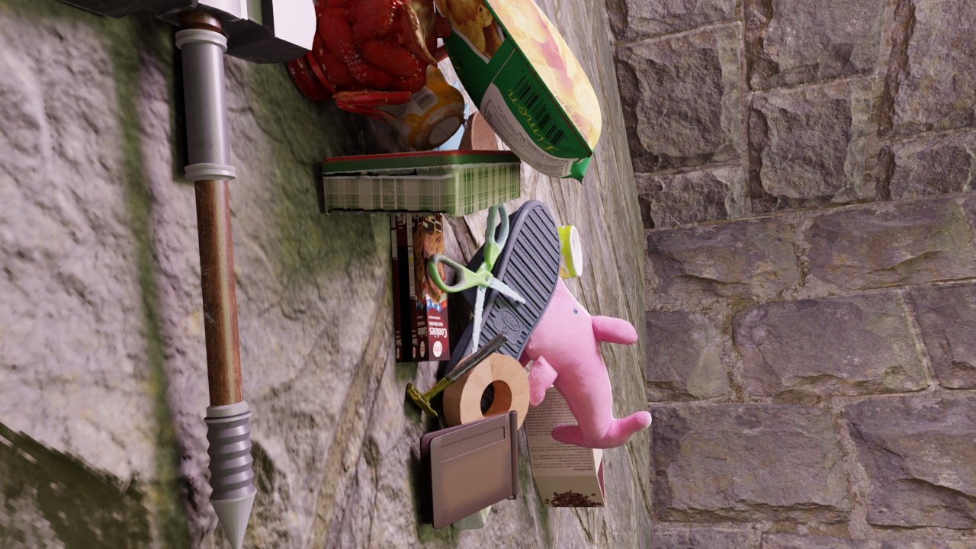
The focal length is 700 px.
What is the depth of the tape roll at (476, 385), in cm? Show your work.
Opposite edges: (443, 392), (529, 392)
Physical span across the line of sight: about 8.8 cm
Span in pixels = 529 - 443 = 86 px
Distance = focal length * physical span / span in pixels = 700 * 8.8 / 86 = 71.6 cm
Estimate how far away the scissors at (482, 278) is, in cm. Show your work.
Opposite edges: (430, 255), (479, 348)
Physical span across the line of sight: about 10.4 cm
Span in pixels = sqrt((479 - 430)^2 + (348 - 255)^2) = 105 px
Distance = focal length * physical span / span in pixels = 700 * 10.4 / 105 = 69.3 cm
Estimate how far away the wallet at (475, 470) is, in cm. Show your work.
Opposite edges: (516, 411), (436, 528)
Physical span across the line of sight: about 13.6 cm
Span in pixels = sqrt((516 - 436)^2 + (528 - 411)^2) = 142 px
Distance = focal length * physical span / span in pixels = 700 * 13.6 / 142 = 67.0 cm
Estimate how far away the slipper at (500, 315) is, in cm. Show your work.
Opposite edges: (526, 201), (449, 371)
Physical span across the line of sight: about 21.1 cm
Span in pixels = sqrt((526 - 449)^2 + (371 - 201)^2) = 187 px
Distance = focal length * physical span / span in pixels = 700 * 21.1 / 187 = 79.0 cm
